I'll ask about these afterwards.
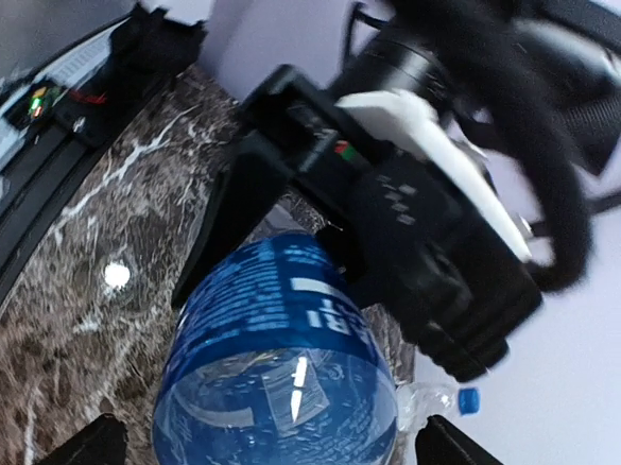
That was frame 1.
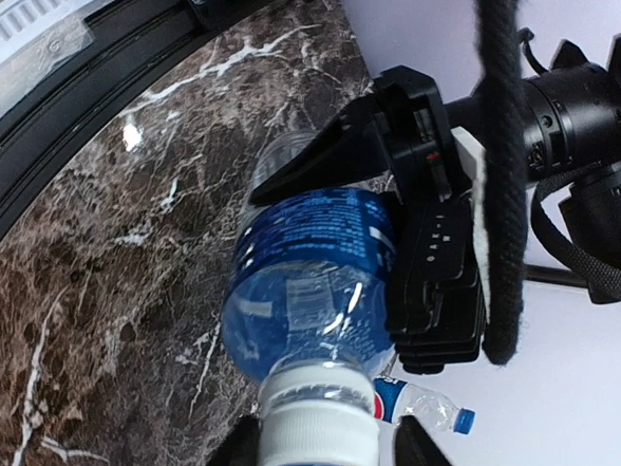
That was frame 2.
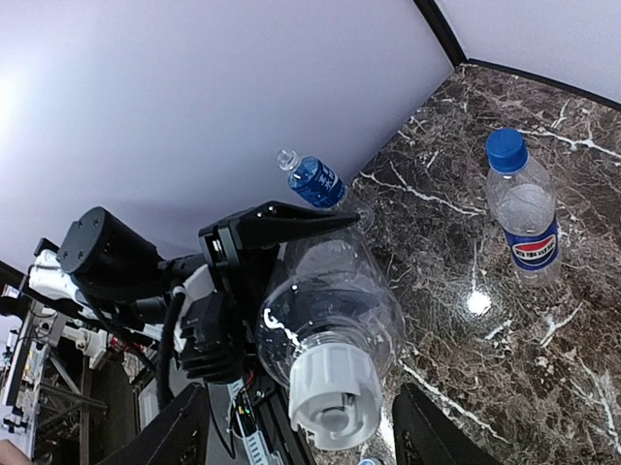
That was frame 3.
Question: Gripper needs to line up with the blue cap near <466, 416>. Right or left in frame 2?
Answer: right

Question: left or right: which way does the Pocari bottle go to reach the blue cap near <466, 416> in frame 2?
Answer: right

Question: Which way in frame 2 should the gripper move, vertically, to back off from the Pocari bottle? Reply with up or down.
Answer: down

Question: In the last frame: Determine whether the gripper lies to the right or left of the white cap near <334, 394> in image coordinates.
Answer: left

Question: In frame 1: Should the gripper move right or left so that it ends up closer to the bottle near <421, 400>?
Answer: right

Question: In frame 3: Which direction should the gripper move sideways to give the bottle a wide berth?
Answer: left

